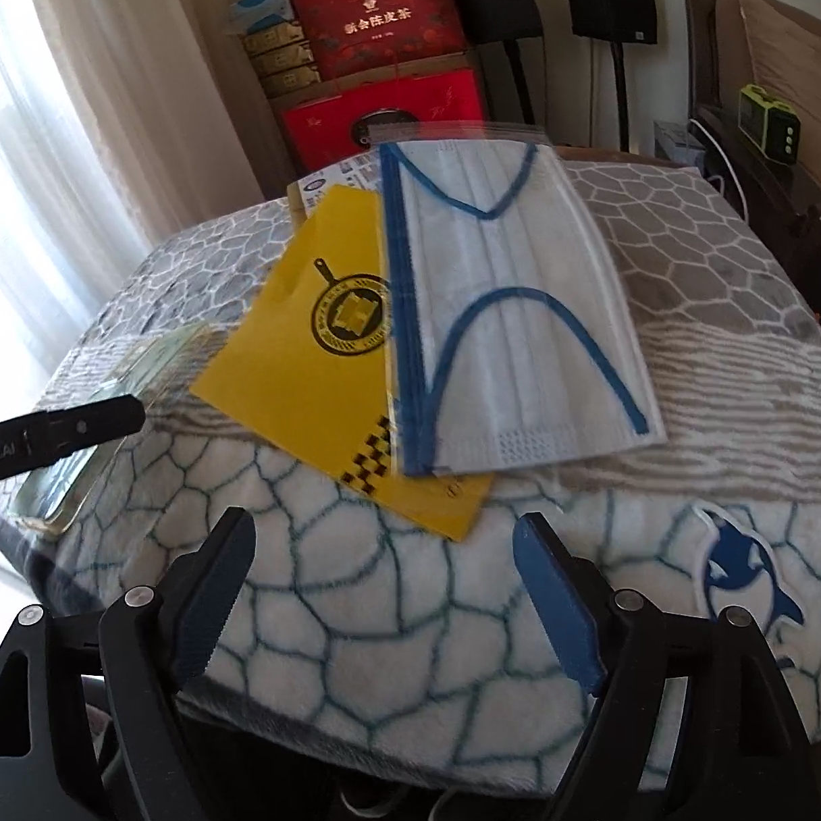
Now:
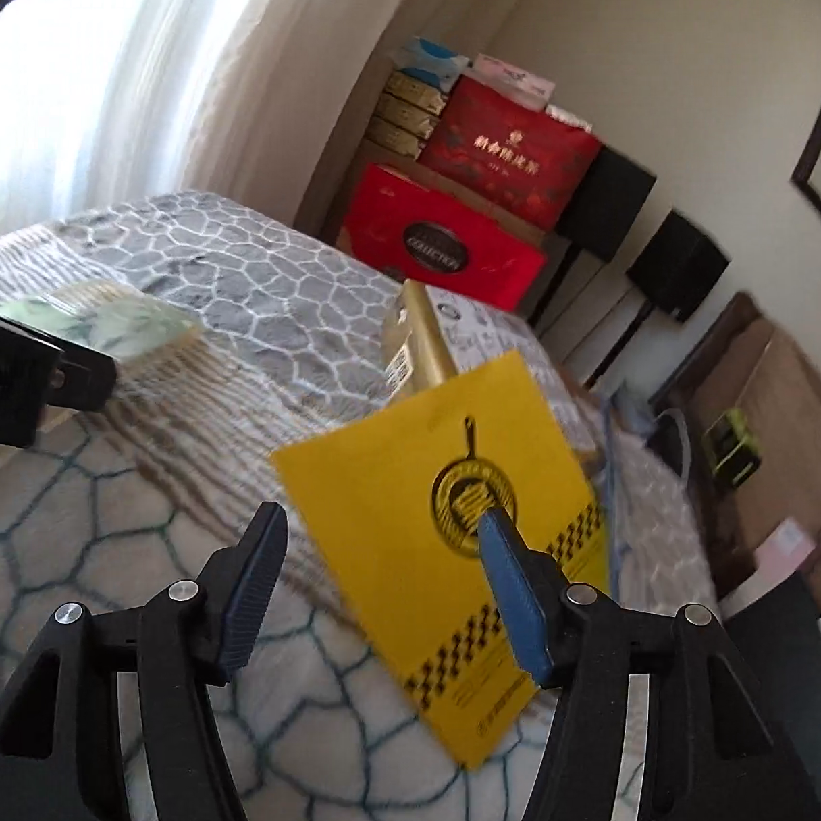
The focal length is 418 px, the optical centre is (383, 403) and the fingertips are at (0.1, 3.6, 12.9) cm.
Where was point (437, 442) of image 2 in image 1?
[302, 294]
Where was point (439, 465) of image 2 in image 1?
[309, 308]
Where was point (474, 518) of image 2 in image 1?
[358, 321]
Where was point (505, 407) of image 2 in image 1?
[342, 230]
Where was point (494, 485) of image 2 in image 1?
[362, 287]
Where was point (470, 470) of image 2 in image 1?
[336, 293]
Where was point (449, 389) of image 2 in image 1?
[294, 252]
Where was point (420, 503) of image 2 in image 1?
[307, 343]
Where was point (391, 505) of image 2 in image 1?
[287, 360]
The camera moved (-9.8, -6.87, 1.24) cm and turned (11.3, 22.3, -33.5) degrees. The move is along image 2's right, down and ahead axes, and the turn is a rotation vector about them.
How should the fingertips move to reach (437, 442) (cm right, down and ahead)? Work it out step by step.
In image 1: (302, 294)
Lens distortion: small
With the camera's turn undone = (302, 294) rotated by (-11.3, -22.3, 33.5) degrees = (189, 289)
Disparity in x = 189 − 437 = -248 px
Pixels from centre = 189 − 383 = -194 px
Depth = (focal length × move right − pixels from centre × move ahead) / disparity = (418 × (-9.8) − (-194) × 1.24) / (-248) = (-4096.4 − (-240.56)) / (-248) = -3855.84 / (-248) = 15.5 cm
Right of the camera = (x − centre x) × depth / focal length = (437 − 383) × 15.5 / 418 = 2.0 cm
Down from the camera = (y − centre y) × depth / focal length = (442 − 403) × 15.5 / 418 = 1.4 cm
From the fingertips = (right, down, depth) − fingertips = (2.0, 1.4, 15.5) − (0.1, 3.6, 12.9) = (1.9, -2.2, 2.6) cm
If I closed now, would that point be between the fingertips? no
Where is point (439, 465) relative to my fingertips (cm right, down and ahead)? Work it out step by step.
In image 1: (309, 308)
Lens distortion: small
With the camera's turn undone = (309, 308) rotated by (-11.3, -22.3, 33.5) degrees = (187, 305)
Disparity in x = 187 − 439 = -252 px
Pixels from centre = 187 − 383 = -196 px
Depth = (focal length × move right − pixels from centre × move ahead) / disparity = (418 × (-9.8) − (-196) × 1.24) / (-252) = (-4096.4 − (-243.04)) / (-252) = -3853.36 / (-252) = 15.3 cm
Right of the camera = (x − centre x) × depth / focal length = (439 − 383) × 15.3 / 418 = 2.0 cm
Down from the camera = (y − centre y) × depth / focal length = (465 − 403) × 15.3 / 418 = 2.3 cm
From the fingertips = (right, down, depth) − fingertips = (2.0, 2.3, 15.3) − (0.1, 3.6, 12.9) = (1.9, -1.3, 2.4) cm
If I closed now, would that point be between the fingertips? no
